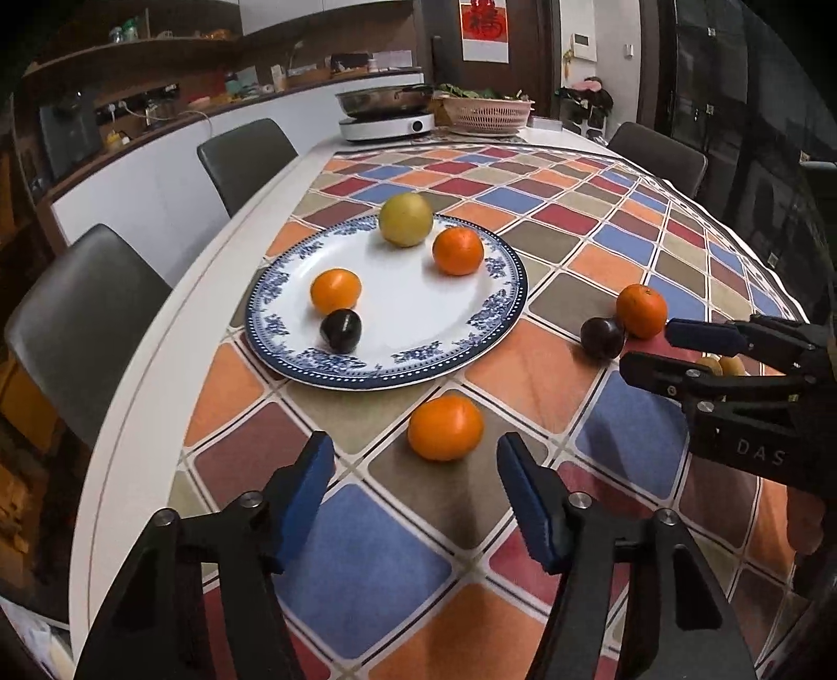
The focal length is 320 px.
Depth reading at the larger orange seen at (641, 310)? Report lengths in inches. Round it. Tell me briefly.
About 7 inches.
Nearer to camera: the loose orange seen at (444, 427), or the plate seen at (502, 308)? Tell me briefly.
That would be the loose orange.
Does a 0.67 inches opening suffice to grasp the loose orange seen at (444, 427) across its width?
no
